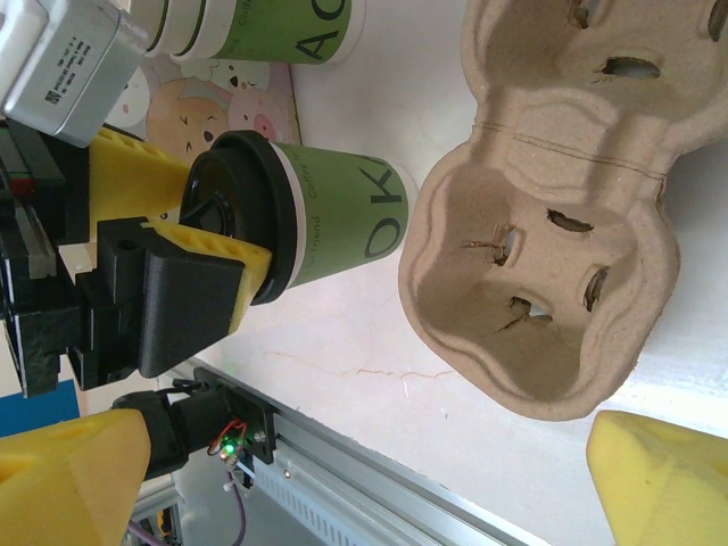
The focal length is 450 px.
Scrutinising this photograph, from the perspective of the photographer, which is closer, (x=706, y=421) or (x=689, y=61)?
(x=689, y=61)

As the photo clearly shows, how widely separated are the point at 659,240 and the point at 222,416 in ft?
1.605

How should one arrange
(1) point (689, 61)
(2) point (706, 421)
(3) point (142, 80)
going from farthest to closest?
(3) point (142, 80) > (2) point (706, 421) > (1) point (689, 61)

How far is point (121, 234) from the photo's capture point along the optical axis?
5.85 inches

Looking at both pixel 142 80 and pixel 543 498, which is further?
pixel 142 80

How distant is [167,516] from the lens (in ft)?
2.867

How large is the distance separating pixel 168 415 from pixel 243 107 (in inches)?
13.40

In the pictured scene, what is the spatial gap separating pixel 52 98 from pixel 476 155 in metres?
0.148

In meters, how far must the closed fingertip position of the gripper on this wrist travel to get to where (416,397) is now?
0.223

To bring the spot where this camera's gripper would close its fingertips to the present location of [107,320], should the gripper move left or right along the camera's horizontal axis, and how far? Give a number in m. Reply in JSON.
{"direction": "left", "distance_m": 0.087}

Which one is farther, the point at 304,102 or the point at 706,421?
the point at 304,102

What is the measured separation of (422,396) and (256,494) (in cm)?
34.7

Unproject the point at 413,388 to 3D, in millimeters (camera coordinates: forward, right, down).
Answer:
(309, 36, 80)

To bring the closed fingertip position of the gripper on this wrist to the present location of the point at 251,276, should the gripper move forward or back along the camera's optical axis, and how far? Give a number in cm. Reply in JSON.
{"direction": "forward", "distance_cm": 8.3}

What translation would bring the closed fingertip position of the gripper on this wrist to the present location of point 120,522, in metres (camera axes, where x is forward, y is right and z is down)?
(-0.008, -0.048, 0.015)

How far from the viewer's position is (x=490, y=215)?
212 millimetres

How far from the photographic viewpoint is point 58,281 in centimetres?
14.7

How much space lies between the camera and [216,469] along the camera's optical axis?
62.7cm

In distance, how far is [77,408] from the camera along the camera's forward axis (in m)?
0.715

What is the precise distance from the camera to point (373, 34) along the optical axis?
286 millimetres

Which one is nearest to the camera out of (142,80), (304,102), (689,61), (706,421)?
(689,61)

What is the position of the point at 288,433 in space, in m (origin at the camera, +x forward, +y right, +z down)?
(0.458, -0.075, 0.165)

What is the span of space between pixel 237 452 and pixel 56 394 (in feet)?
1.194

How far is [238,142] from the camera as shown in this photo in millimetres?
213

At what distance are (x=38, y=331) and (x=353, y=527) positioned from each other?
340 millimetres

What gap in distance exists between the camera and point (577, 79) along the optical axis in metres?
0.171

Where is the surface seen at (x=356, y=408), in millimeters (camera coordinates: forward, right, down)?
(362, -4, 110)
